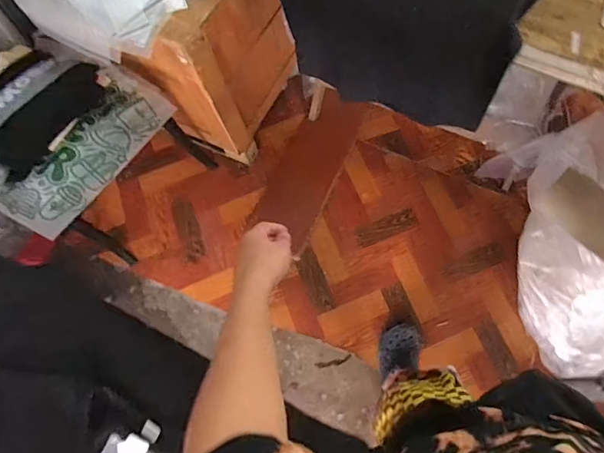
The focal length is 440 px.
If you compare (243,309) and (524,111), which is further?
(524,111)

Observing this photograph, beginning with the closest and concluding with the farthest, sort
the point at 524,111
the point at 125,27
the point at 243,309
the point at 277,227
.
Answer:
1. the point at 243,309
2. the point at 277,227
3. the point at 125,27
4. the point at 524,111

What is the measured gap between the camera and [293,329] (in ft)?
4.469

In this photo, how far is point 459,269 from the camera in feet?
4.367

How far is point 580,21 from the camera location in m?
0.737

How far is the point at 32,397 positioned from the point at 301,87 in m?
1.191

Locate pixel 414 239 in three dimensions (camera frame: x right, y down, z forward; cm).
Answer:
(36.9, 4.2, 137.8)

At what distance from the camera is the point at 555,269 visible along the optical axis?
40.05 inches

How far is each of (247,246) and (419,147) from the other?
103.1 cm

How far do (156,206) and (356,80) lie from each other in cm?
87.6

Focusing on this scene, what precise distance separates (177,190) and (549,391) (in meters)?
1.315

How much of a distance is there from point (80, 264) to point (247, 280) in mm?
954

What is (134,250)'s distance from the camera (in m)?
1.490

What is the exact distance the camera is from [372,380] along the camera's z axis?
1.283 meters

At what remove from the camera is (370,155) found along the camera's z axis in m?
1.485

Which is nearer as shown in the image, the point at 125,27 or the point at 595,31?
the point at 595,31

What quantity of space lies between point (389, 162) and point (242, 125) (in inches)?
19.98

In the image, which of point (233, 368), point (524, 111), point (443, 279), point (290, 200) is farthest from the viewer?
point (290, 200)

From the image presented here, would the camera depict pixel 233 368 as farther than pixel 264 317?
No

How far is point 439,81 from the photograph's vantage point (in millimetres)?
892

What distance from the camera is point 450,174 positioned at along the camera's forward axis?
1446mm

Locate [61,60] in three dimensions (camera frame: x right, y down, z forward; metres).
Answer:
(-0.564, -0.402, 1.101)

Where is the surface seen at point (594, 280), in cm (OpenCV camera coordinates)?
(65.6, 12.3, 90.5)
